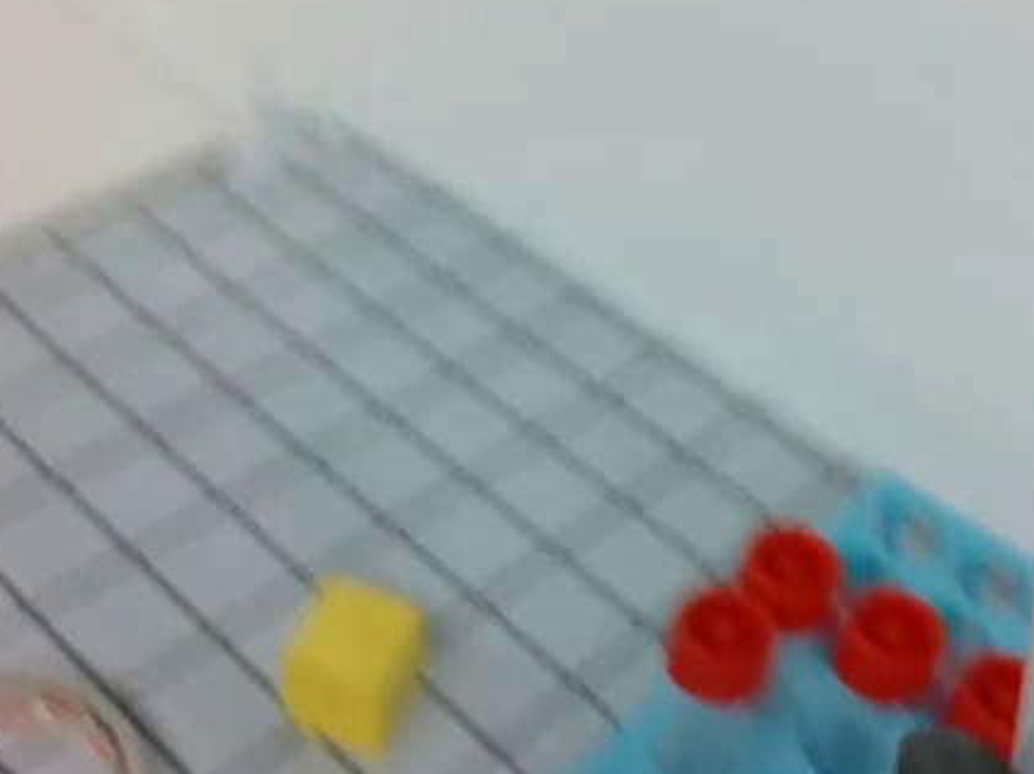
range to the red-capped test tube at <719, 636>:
40.7cm
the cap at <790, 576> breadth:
2.7cm
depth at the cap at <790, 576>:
43.4cm
